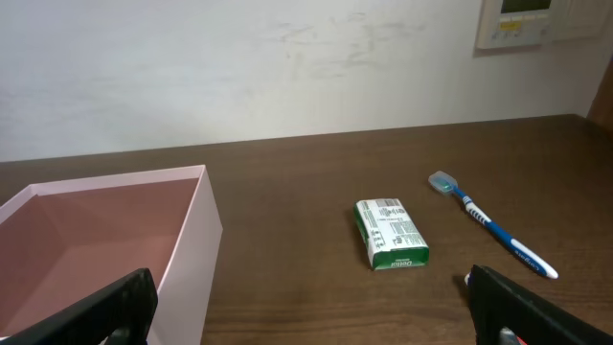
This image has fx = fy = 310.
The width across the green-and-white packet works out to 5.7 centimetres.
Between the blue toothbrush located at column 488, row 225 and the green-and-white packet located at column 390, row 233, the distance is 12.1 centimetres.
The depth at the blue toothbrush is 34.5 centimetres.
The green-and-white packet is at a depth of 31.9 centimetres.
